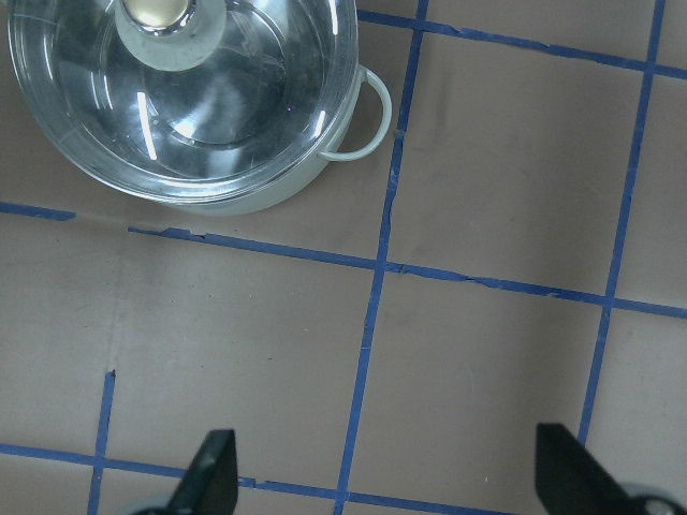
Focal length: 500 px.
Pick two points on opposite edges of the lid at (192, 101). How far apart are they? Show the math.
Actual size ~ 22.2 cm
Edges: (28, 101), (346, 101)
Size in pixels = 346 - 28 = 318 px
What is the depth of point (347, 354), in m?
0.499
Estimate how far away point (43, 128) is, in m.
0.344
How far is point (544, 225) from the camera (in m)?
0.500
